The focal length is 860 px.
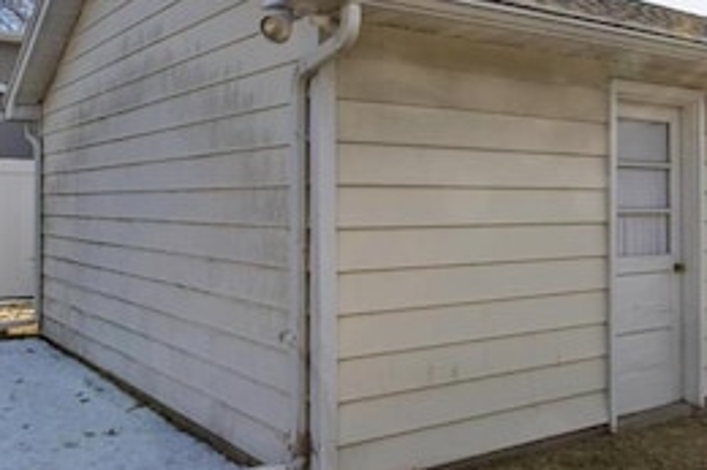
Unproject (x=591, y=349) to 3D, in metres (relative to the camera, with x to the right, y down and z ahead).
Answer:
(1.47, 0.70, 5.26)

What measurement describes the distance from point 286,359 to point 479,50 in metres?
1.90

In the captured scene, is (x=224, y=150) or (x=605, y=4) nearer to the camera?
(x=224, y=150)

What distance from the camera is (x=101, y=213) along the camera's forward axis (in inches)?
302

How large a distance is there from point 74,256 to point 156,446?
3.35m

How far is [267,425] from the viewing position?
4.82 metres

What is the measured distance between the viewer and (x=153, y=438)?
18.8 ft

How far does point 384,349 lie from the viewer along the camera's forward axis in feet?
14.5

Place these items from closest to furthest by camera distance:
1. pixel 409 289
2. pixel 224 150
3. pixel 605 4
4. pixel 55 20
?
pixel 409 289 → pixel 224 150 → pixel 605 4 → pixel 55 20

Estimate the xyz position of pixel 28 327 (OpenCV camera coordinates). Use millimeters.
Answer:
(-3250, 881, 9733)

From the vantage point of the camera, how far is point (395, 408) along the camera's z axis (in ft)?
14.8

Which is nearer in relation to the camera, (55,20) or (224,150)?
(224,150)

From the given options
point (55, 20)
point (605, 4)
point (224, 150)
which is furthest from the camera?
point (55, 20)

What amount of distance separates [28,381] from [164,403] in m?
1.62

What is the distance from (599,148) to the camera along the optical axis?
5161 millimetres

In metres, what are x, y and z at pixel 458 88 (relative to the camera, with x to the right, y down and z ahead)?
(0.57, -0.79, 4.55)

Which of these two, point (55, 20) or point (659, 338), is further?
point (55, 20)

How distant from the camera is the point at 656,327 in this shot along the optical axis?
5685mm

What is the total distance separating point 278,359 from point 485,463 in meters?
1.26

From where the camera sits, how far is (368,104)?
427 centimetres

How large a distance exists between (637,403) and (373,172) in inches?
102

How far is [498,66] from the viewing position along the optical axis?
4685mm

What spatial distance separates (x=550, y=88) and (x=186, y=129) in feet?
7.96
